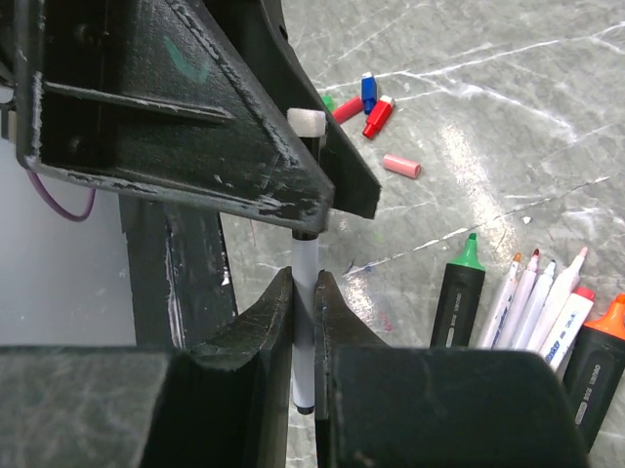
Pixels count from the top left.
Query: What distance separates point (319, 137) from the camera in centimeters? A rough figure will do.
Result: ~12 cm
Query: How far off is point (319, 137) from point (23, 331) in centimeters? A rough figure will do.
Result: ~52 cm
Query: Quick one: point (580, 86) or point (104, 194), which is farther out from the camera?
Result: point (104, 194)
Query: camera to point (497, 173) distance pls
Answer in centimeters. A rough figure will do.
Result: ~30 cm
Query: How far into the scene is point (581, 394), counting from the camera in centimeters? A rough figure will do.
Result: ~23 cm
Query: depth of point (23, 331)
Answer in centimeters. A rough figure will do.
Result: ~46 cm
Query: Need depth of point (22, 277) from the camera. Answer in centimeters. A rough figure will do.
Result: ~49 cm
